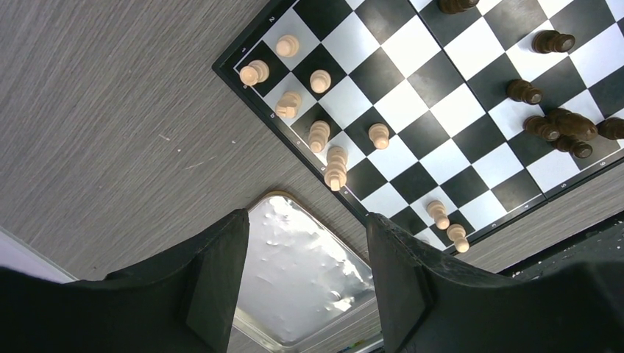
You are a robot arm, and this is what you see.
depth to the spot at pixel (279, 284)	36.9 centimeters.
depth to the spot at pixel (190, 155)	30.8 centimeters.
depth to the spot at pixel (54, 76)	28.4 centimeters.
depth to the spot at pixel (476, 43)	23.0 centimeters.
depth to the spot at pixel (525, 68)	23.4 centimeters.
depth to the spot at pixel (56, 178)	33.3 centimeters.
